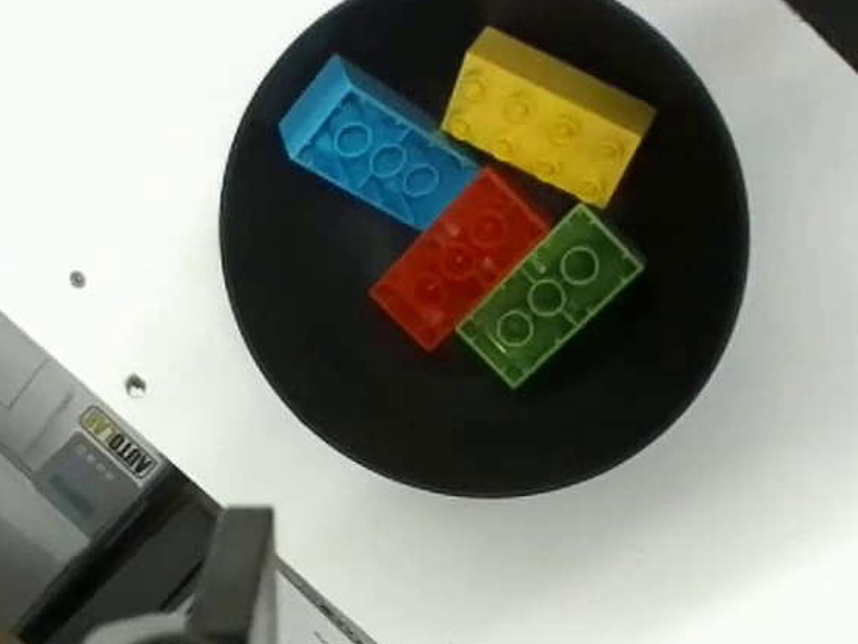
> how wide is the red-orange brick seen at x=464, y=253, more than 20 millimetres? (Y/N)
Y
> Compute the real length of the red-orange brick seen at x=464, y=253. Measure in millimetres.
66 millimetres
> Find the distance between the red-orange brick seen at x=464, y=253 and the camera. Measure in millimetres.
405 millimetres
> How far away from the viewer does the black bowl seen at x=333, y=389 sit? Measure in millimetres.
412 millimetres
